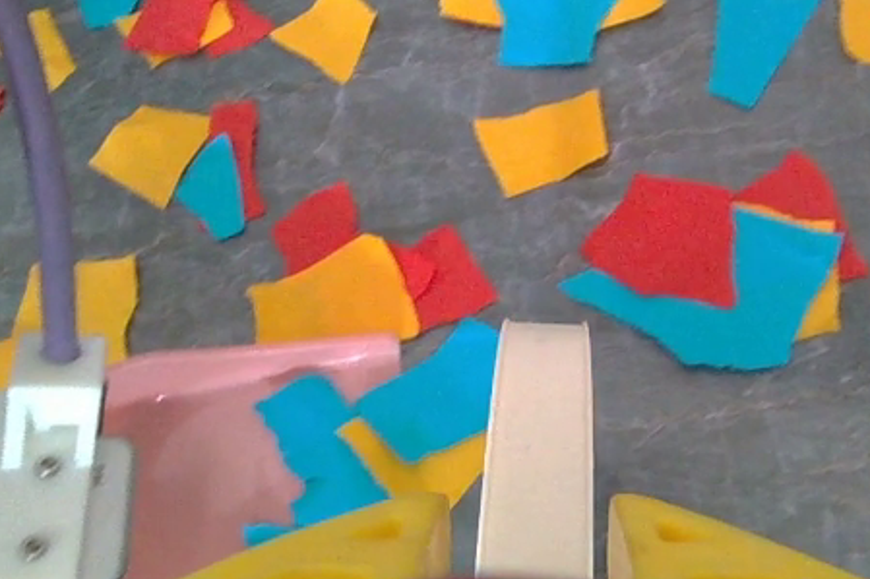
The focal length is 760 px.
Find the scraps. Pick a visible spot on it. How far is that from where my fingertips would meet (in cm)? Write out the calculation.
Where the fingertips would meet: pixel (533, 530), depth ≈ 9.3 cm
Scraps: pixel (698, 243), depth ≈ 30.7 cm
Forward = object depth − fingertip depth = 30.7 − 9.3 = 21.4 cm
Right of the fingertips ≈ 6.7 cm
Down from the fingertips ≈ -3.6 cm
Straight-line distance = √(forward² + right² + down²) = √(21.4² + 6.7² + (-3.6)²) = 22.7 cm
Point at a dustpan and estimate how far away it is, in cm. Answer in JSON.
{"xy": [175, 465], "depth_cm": 29.8}
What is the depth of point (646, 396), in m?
0.286
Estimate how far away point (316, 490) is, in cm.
28.7
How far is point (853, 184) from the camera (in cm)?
30.9
